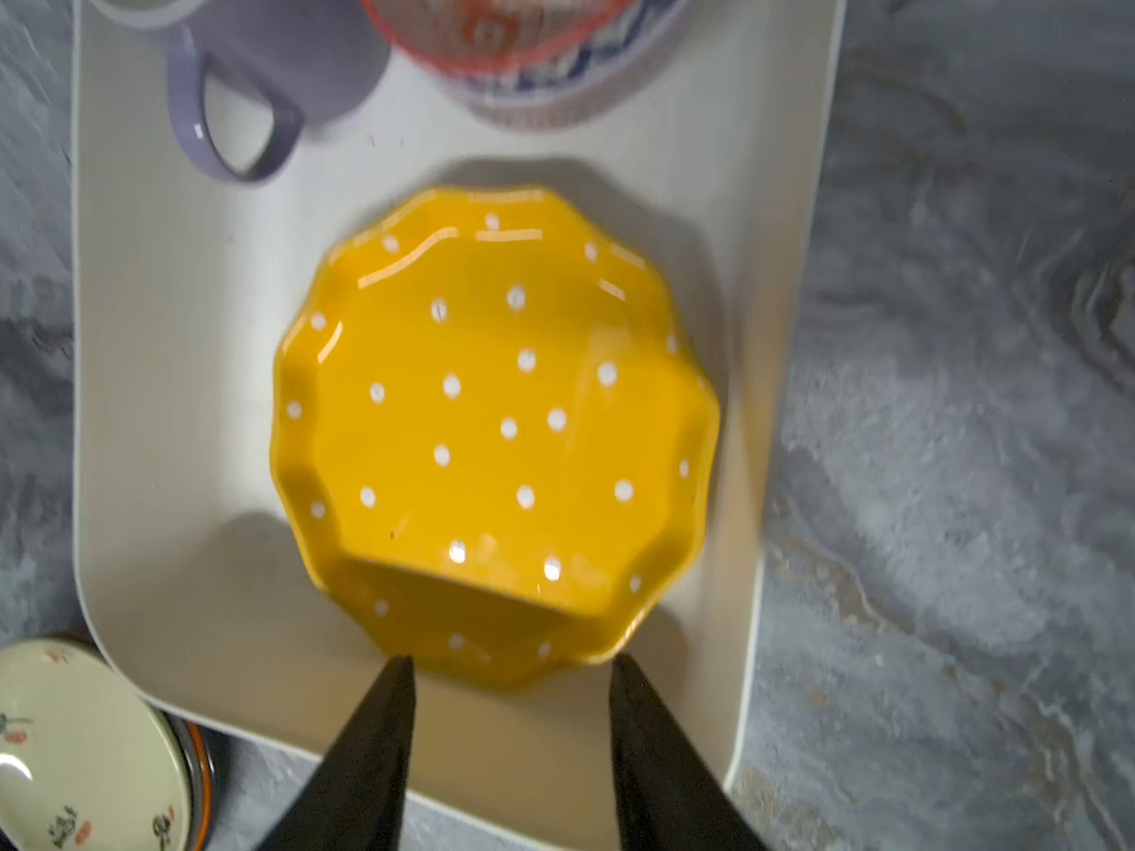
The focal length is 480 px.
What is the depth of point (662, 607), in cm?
21.3
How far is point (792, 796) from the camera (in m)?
0.203
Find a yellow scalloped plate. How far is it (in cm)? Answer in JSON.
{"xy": [486, 438], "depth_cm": 21.5}
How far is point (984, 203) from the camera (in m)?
0.172
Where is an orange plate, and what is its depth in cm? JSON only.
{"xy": [201, 774], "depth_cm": 26.6}
